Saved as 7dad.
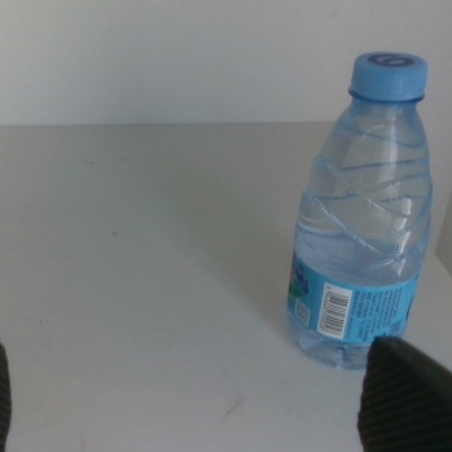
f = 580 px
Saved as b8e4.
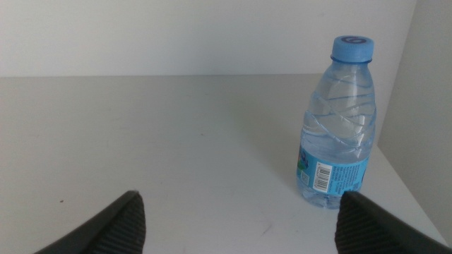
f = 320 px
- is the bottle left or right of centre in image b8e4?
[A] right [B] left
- A
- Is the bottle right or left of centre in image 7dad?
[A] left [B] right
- B
